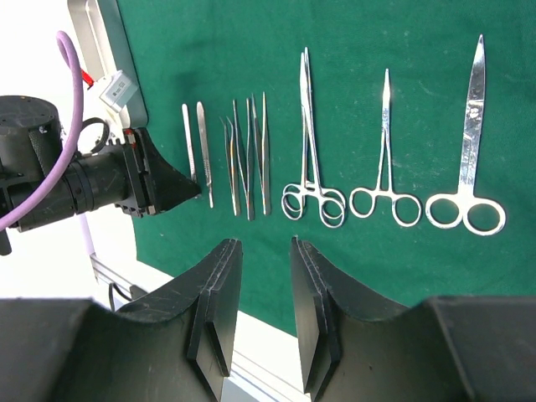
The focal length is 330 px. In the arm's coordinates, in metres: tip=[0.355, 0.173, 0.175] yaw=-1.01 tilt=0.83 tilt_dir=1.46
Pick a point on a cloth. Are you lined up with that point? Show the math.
Cloth: at (211, 52)
Where the gripper would land if lowered vertically: (397, 163)
Error right in the image ≈ -0.216 m
Error up in the image ≈ 0.086 m
Image right, in the arm's axes = (cos(yaw), sin(yaw)) = (cos(-1.01), sin(-1.01)) = (0.532, -0.847)
Image up, in the arm's axes = (-sin(yaw), cos(yaw)) = (0.847, 0.532)
Move = error right · image right + error up · image up = -0.216 · (0.532, -0.847) + 0.086 · (0.847, 0.532) = (-0.042, 0.229) m
Target = tip + move = (0.355, 0.173) + (-0.042, 0.229) = (0.313, 0.402) m
Length of the move = √((-0.042)² + 0.229²) = 0.233 m
Lined up (within 0.02 m)? 0.233 ≥ 0.02, so no
